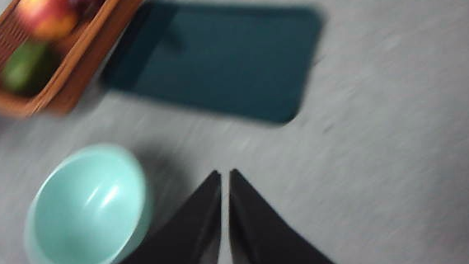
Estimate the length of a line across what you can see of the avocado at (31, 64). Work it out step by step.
Real span ≈ 8.0 cm
Edge pixels: (11, 92), (48, 43)
Span in pixels = √((48 − 11)² + (92 − 43)²) = 61 px
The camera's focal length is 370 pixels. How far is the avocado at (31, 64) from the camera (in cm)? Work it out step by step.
Distance from the camera = focal length × real span ÷ span in pixels = 370 × 8.0 ÷ 61 = 48.5 cm
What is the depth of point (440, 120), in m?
0.336
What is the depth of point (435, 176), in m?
0.313
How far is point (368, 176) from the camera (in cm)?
33.0
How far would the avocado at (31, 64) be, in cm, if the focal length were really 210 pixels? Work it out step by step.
Distance from the camera = focal length × real span ÷ span in pixels = 210 × 8.0 ÷ 61 = 27.5 cm
